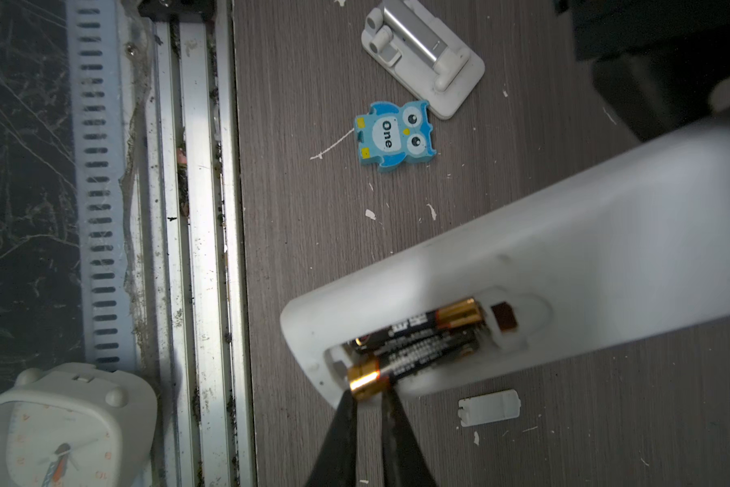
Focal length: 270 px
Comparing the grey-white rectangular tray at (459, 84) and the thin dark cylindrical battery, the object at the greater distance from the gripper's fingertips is the grey-white rectangular tray.
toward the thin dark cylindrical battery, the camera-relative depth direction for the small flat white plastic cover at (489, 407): closer
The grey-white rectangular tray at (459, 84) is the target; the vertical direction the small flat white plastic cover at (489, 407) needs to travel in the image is up.
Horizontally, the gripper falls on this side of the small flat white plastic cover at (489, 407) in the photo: left
